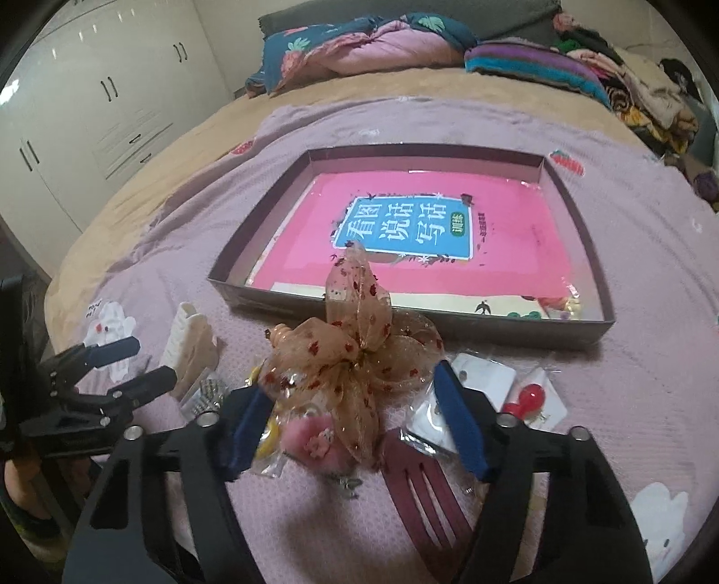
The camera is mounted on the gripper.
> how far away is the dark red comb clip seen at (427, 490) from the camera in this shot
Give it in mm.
120
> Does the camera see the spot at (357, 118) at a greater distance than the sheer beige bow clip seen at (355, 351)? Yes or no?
yes
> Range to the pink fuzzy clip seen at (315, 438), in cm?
13.0
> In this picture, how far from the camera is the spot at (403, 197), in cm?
27.9
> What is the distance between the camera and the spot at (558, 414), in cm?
12.7
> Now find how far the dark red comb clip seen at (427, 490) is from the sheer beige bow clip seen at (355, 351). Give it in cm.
9.0
